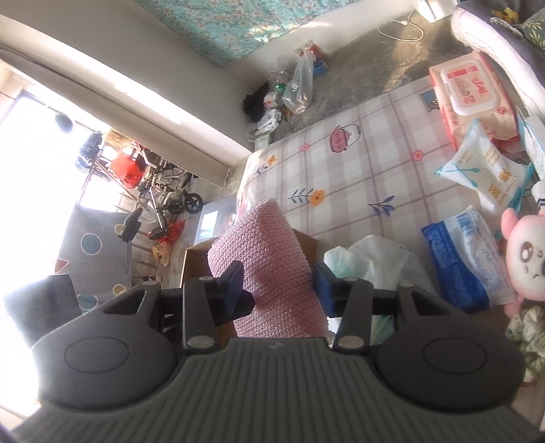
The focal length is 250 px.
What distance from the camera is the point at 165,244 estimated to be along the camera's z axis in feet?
7.376

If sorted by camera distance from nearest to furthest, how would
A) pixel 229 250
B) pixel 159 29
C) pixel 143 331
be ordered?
pixel 143 331, pixel 229 250, pixel 159 29

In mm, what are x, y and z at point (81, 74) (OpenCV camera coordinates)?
(-1259, -869, 1105)

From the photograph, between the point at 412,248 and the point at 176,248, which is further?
the point at 176,248

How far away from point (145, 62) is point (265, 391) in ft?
5.908

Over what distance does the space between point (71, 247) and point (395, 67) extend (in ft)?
9.634

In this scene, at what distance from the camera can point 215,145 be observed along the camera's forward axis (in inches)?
68.60

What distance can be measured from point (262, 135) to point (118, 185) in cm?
170.1

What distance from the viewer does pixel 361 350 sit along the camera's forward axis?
0.176ft

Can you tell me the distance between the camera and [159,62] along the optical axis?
136.3cm

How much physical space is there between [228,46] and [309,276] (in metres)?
1.875

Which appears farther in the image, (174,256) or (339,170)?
(174,256)

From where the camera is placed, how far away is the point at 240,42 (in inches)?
59.12

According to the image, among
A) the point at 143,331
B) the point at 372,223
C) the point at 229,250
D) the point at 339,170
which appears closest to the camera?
the point at 143,331

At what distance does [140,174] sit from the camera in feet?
6.533

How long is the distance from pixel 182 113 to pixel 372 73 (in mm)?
1186

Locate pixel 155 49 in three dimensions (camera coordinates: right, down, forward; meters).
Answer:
(-0.829, -1.086, 1.345)

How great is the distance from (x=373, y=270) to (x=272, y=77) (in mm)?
1739

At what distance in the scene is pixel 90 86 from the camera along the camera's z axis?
1.215 m

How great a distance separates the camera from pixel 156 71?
1338mm

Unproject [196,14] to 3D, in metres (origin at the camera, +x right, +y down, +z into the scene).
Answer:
(-0.545, -1.317, 1.291)

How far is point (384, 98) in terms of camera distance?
0.484 metres

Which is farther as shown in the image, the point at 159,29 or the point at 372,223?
the point at 159,29
